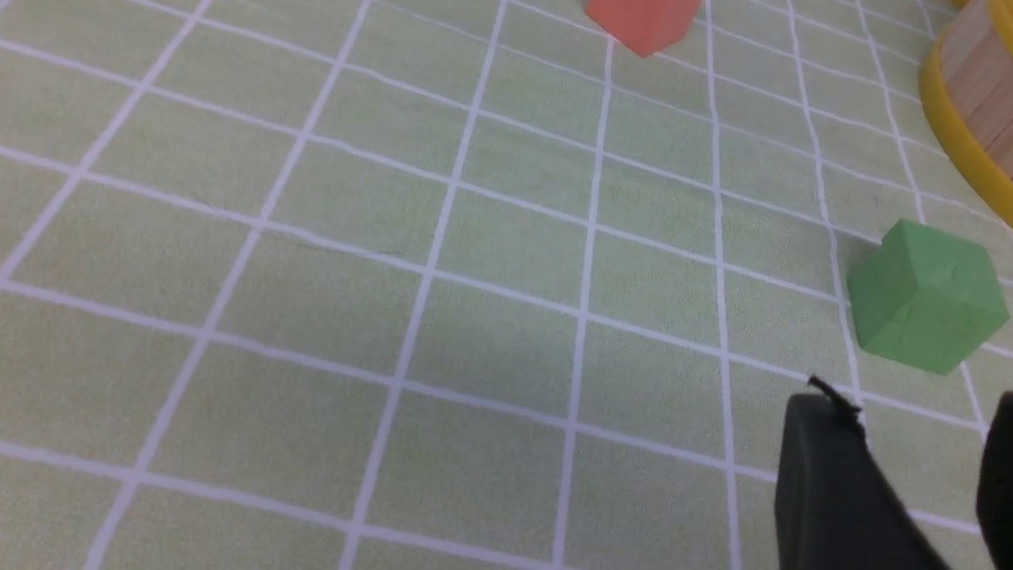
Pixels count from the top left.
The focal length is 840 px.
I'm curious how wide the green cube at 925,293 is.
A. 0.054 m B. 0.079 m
A
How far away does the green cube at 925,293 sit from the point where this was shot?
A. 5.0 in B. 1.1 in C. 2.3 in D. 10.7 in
D
